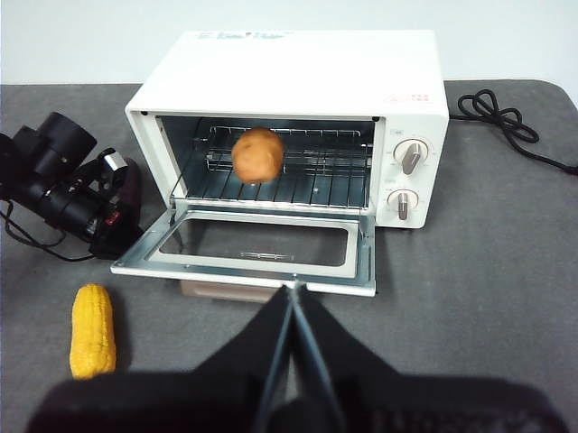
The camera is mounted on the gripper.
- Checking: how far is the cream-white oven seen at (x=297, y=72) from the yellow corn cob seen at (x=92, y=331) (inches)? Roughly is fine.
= 15
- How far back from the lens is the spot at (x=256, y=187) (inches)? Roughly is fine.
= 23
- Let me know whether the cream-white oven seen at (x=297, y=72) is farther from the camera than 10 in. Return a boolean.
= true
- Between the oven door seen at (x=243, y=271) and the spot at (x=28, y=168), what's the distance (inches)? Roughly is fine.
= 10
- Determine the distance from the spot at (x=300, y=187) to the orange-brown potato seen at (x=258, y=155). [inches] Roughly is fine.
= 5
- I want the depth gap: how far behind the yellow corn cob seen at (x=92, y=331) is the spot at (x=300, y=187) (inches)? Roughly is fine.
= 6
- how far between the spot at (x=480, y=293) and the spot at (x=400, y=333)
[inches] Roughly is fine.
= 5
